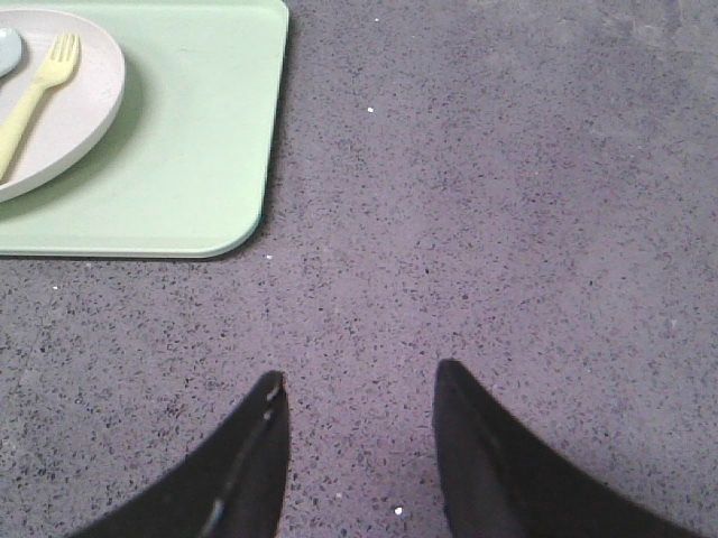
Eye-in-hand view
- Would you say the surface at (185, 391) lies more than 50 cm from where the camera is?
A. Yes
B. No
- B
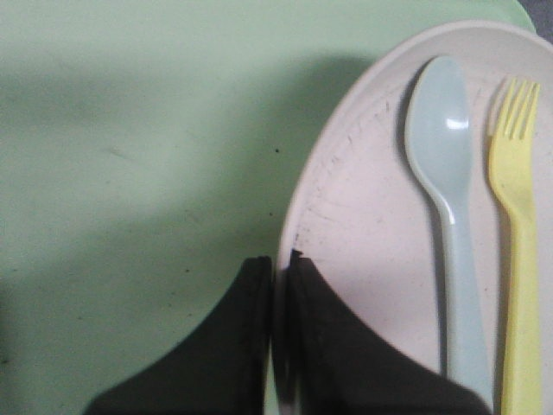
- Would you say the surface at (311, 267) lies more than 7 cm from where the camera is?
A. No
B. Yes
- B
